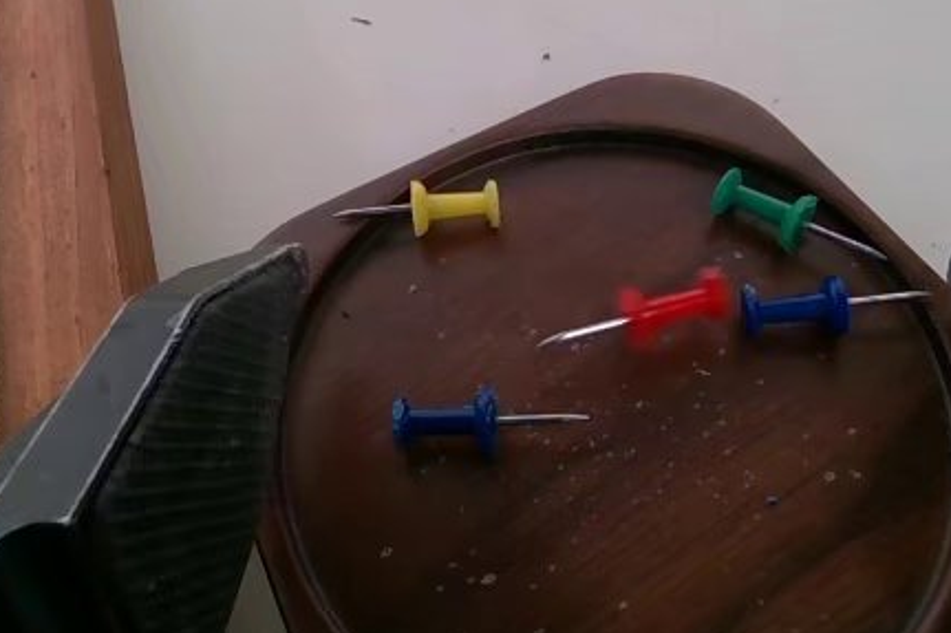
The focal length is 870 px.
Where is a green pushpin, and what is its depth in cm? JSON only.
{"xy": [731, 195], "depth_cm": 13.6}
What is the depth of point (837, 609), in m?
0.100
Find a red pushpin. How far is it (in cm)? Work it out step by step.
Location: (647, 316)
Opposite edges: (546, 338), (731, 294)
Size in the image = sqrt((731 - 546)**2 + (338 - 294)**2) = 190 px
Physical size ~ 2.8 cm
Depth = focal length * physical size / size in the image = 870 * 2.8 / 190 = 12.8 cm
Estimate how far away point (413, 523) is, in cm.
11.0
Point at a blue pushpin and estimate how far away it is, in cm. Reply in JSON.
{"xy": [830, 305], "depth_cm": 12.2}
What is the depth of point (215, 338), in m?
0.075
